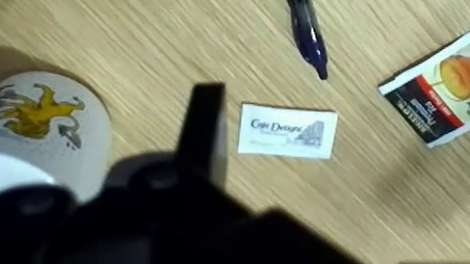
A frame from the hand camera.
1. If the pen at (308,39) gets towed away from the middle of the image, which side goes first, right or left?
right
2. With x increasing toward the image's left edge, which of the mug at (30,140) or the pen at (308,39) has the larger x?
the mug
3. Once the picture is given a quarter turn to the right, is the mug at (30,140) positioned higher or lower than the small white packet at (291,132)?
higher
